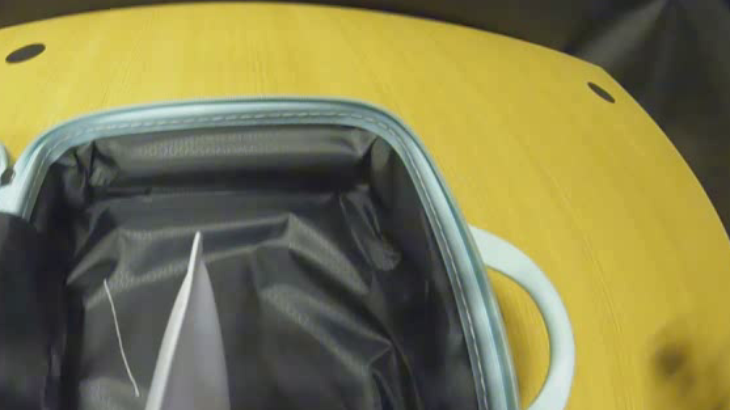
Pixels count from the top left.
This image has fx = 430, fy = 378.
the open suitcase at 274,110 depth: 237 mm.
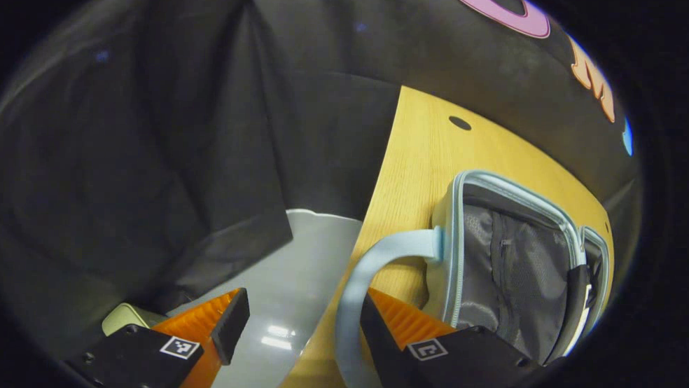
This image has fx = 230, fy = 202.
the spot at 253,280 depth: 732 mm.
